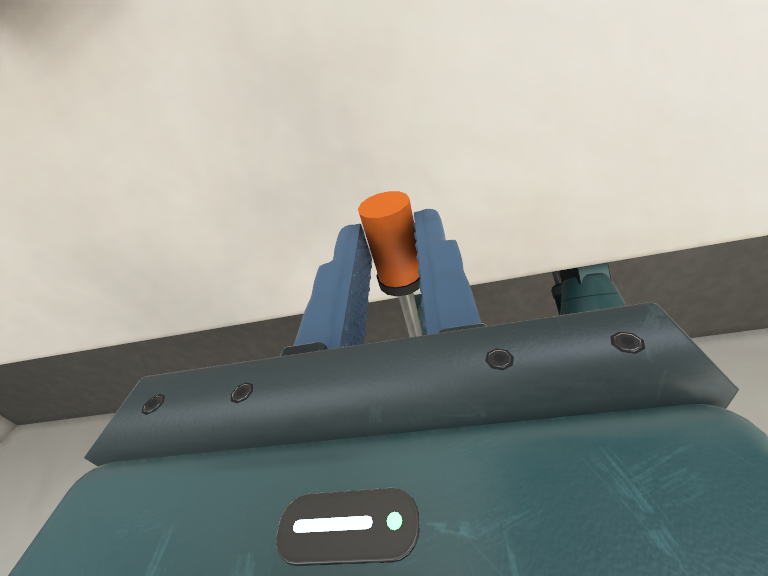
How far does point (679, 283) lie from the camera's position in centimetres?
120.2

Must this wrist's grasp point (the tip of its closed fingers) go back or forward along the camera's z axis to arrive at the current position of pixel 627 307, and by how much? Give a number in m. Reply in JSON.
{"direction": "back", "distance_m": 0.090}

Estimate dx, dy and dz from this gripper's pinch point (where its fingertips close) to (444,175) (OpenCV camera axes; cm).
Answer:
(4.4, -6.6, 11.2)

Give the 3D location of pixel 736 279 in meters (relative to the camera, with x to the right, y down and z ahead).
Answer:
(1.262, -0.030, 1.186)

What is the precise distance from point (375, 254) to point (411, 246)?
16mm

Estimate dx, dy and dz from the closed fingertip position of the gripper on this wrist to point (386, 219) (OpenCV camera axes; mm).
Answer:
(-3, -4, -21)

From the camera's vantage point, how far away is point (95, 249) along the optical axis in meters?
0.313

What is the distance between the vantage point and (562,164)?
25.5 centimetres

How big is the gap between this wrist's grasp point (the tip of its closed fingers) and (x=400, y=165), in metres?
0.130

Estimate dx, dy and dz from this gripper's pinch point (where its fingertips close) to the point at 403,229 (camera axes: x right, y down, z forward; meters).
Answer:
(0.004, 0.000, -0.015)

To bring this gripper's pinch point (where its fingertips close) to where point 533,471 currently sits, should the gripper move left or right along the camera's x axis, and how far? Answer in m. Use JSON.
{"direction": "right", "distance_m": 0.016}

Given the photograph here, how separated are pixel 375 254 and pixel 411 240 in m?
0.017

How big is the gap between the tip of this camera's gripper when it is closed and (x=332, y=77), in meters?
0.144

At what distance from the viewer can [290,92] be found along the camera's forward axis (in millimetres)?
230

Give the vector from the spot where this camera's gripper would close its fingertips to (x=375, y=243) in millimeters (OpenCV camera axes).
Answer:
(-7, 5, -11)

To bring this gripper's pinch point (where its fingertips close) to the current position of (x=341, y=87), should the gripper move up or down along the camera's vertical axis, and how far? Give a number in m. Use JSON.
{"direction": "up", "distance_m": 0.114}

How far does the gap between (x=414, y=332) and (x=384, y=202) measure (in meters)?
0.078

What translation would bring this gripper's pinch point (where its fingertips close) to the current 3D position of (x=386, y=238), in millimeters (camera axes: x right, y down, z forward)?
(-3, 3, -15)

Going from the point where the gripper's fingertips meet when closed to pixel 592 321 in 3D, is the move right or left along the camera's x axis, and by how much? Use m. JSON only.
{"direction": "right", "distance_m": 0.034}

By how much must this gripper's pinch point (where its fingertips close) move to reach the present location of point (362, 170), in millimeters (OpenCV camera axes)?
(-21, -69, 111)
